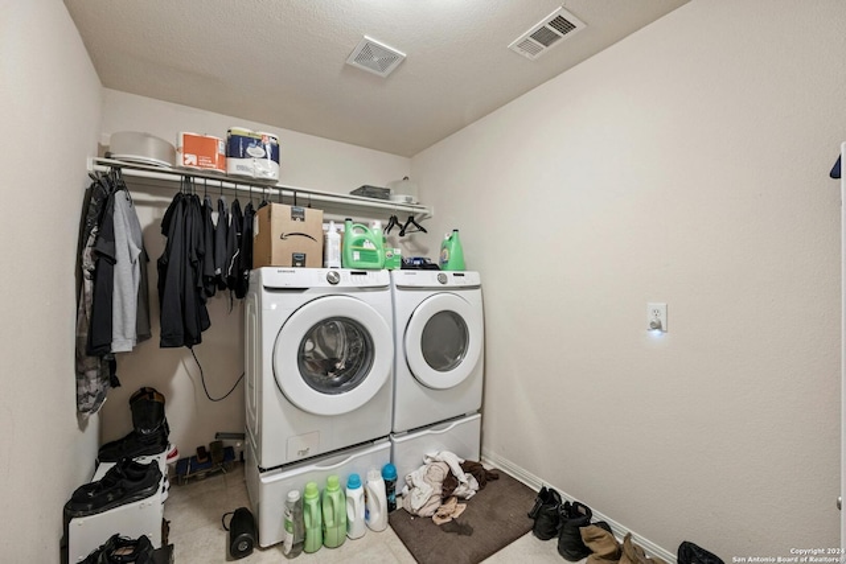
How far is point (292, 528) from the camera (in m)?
1.463
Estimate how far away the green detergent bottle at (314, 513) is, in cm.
147.7
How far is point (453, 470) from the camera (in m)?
1.867
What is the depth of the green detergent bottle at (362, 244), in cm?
182.4
